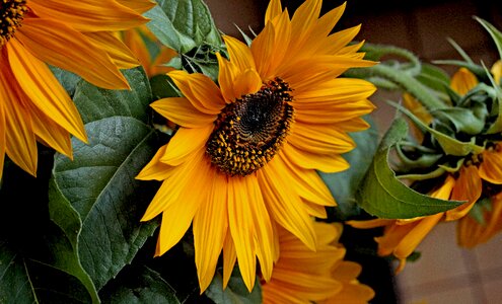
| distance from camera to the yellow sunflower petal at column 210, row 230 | 64.4 centimeters |
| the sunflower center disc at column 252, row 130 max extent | 5.7 centimeters |
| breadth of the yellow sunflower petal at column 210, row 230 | 1.7 centimeters |
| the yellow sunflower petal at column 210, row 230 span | 6.0 centimeters |
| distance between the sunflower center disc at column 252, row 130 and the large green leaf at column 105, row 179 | 10.0 centimeters |
